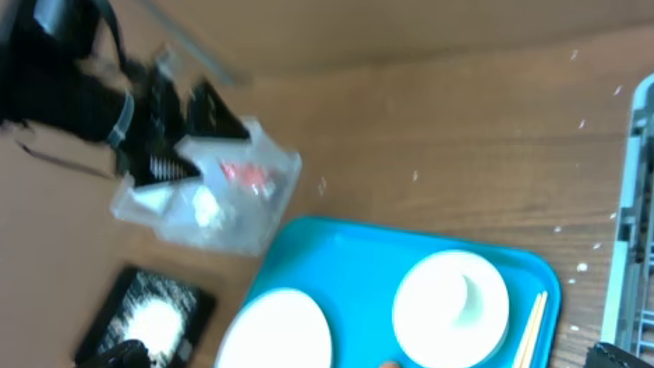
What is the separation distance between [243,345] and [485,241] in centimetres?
35.3

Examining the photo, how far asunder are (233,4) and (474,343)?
27.22 inches

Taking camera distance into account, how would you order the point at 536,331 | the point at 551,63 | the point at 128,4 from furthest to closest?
the point at 128,4 > the point at 551,63 > the point at 536,331

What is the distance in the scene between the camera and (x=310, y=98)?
866 millimetres

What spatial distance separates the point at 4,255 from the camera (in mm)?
905

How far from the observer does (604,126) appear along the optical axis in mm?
480

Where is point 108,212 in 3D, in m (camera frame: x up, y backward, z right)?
(-0.064, -1.036, -0.479)

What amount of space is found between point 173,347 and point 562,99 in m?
0.644

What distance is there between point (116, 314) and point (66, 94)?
0.557 meters

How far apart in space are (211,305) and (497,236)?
1.499 feet

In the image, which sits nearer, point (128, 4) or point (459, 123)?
point (459, 123)

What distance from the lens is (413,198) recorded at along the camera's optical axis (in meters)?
0.592

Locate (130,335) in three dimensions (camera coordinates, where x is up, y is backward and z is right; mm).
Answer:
(-255, -779, -328)

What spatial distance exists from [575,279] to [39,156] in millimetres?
971

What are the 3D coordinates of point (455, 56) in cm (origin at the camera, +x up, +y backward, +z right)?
(19.5, -68.5, 19.8)

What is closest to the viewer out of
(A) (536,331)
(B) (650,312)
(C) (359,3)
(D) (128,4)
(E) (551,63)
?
(B) (650,312)

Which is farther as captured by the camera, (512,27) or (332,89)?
(332,89)

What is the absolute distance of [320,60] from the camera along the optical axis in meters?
0.859

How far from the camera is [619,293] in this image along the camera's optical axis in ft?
0.992

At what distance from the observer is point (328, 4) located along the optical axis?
2.347ft

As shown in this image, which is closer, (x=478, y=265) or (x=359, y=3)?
(x=478, y=265)

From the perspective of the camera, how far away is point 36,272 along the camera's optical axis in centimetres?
94.2

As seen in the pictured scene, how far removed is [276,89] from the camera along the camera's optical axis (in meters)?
0.954
